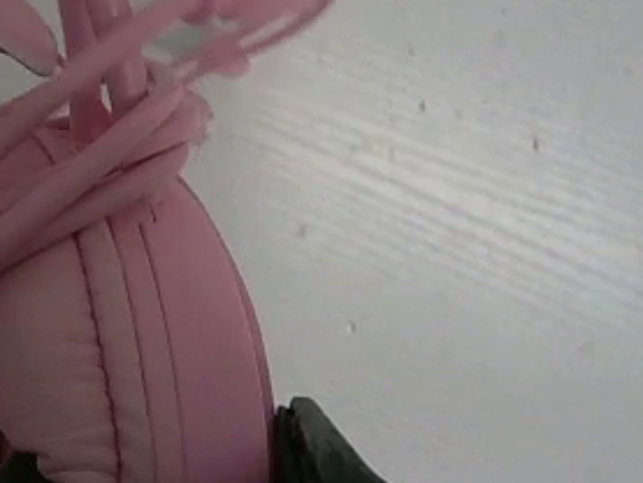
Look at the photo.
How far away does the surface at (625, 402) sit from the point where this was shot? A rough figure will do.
around 0.36 m
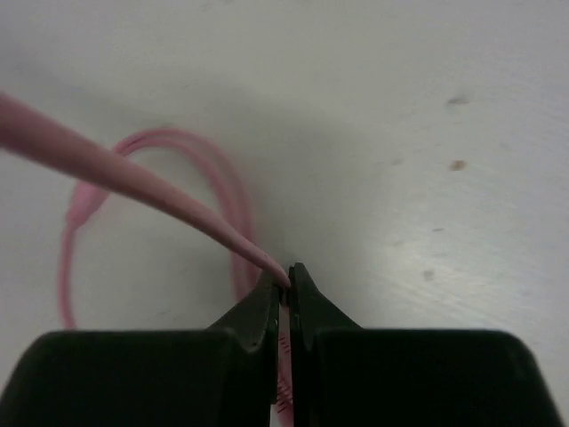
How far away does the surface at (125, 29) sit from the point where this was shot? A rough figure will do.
around 0.16 m
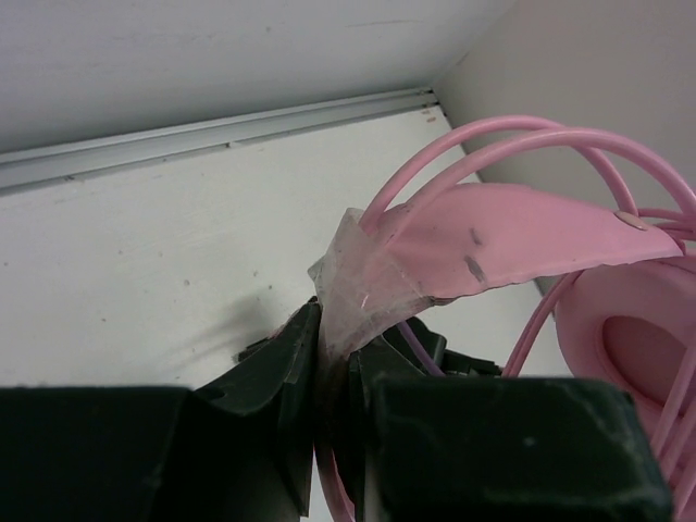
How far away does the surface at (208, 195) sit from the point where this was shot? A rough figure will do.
around 0.57 m
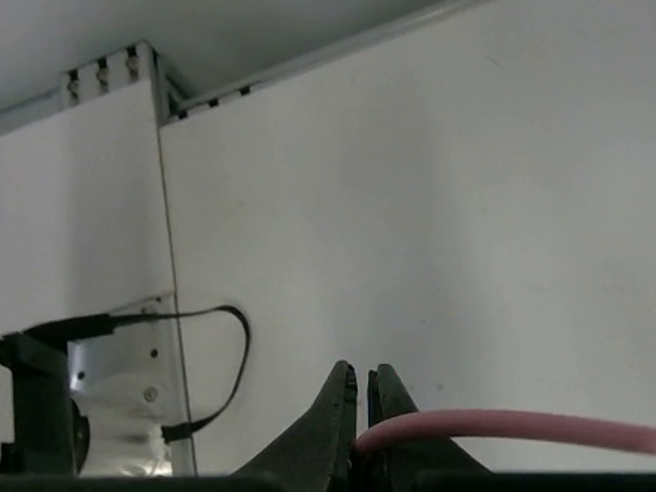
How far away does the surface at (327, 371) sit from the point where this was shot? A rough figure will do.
around 0.38 m
